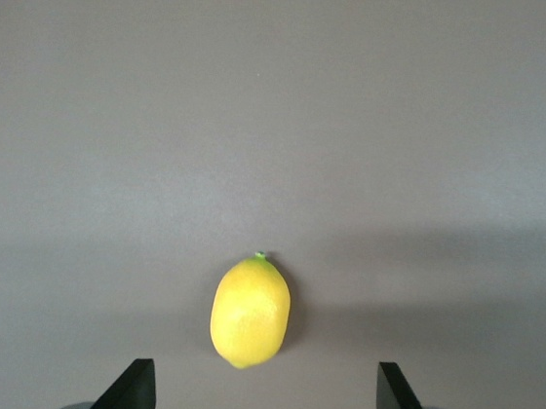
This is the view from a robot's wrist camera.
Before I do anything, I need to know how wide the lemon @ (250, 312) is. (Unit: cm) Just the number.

6.2

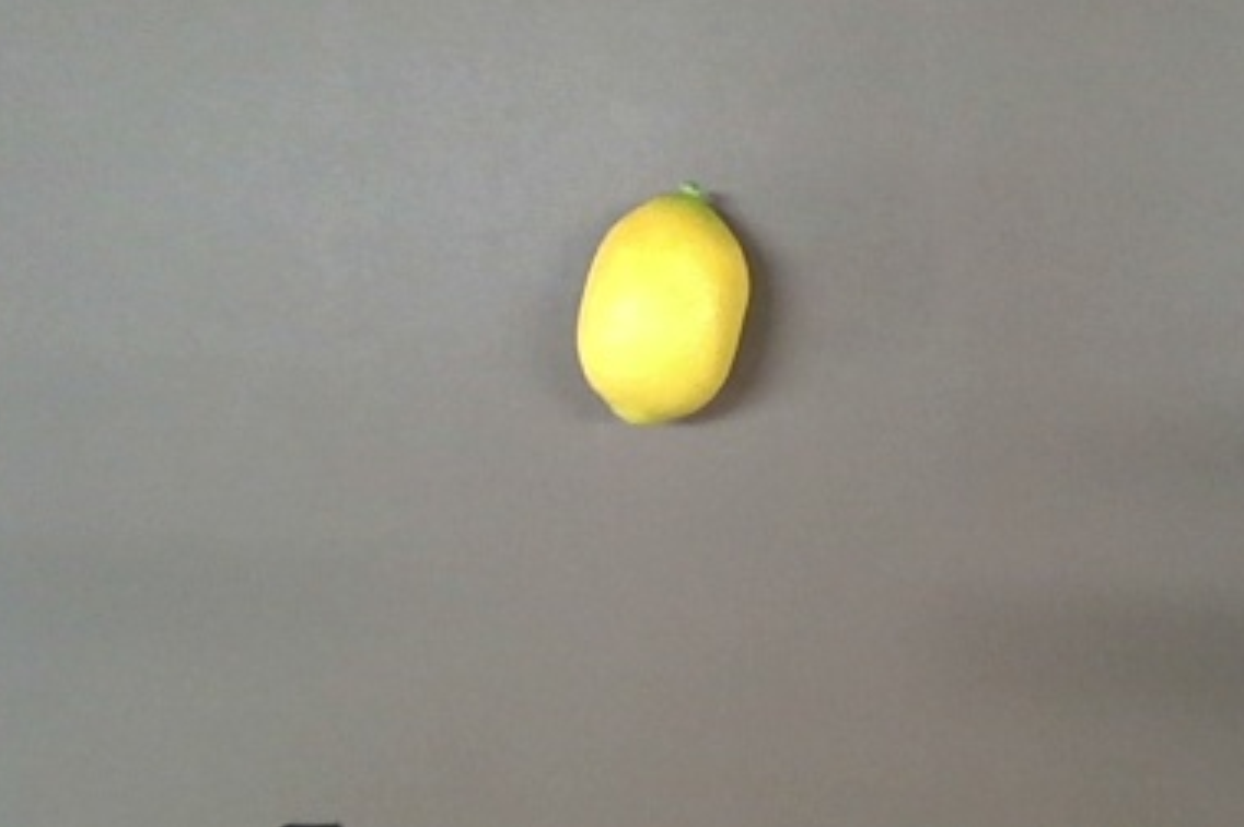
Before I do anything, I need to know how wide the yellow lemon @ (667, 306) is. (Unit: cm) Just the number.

6.1

